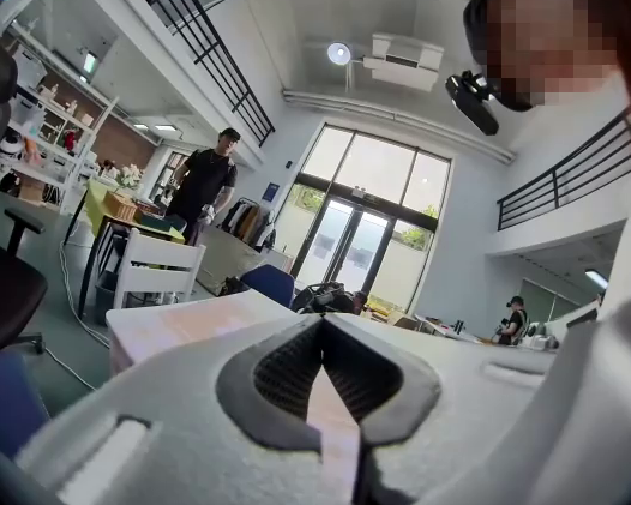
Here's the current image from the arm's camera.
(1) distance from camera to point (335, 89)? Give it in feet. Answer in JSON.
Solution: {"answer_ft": 12.4}
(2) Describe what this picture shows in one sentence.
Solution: A gripper with black jaws is in front of a pinkish-white table in a bright, high-ceilinged room with tall windows, chairs, shelves and a few people.
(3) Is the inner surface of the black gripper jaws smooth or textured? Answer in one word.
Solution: Textured
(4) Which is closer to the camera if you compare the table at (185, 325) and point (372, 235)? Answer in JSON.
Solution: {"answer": "table at (185, 325)"}
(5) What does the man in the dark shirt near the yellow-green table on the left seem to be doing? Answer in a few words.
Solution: Standing beside the table
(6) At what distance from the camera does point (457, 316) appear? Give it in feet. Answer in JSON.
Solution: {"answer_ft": 9.8}
